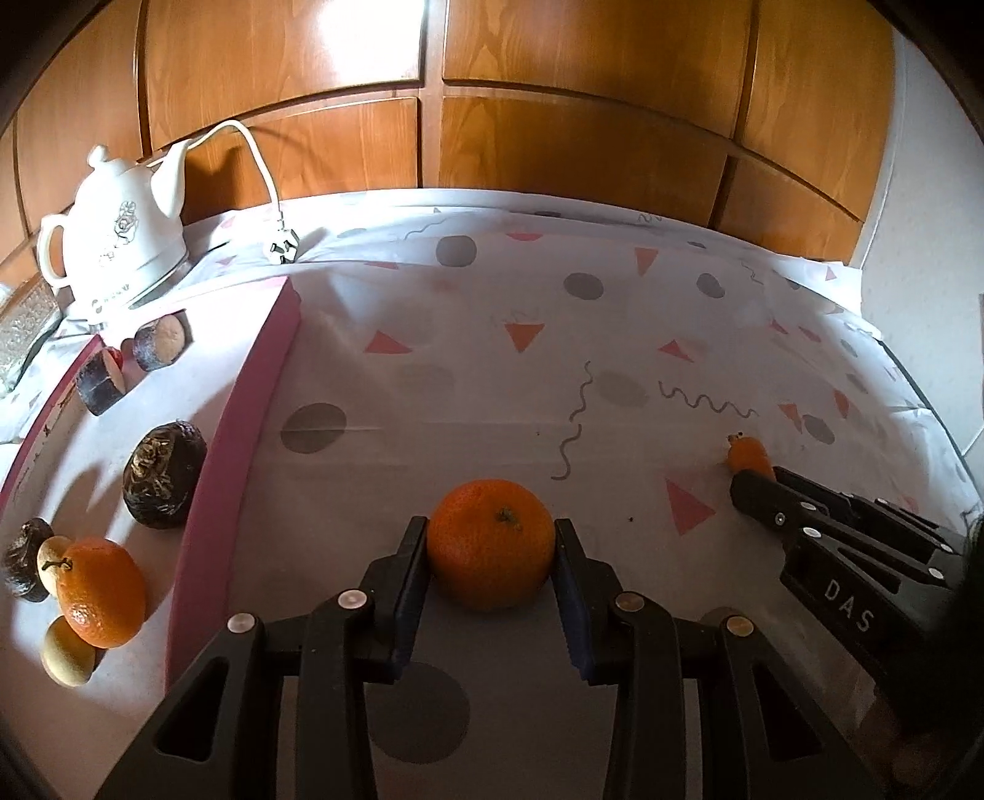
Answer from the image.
Identify the mandarin and give its position relative to the camera as x, y, z in millimeters, using the axes x right, y up, z backward.
=> 1, -29, -93
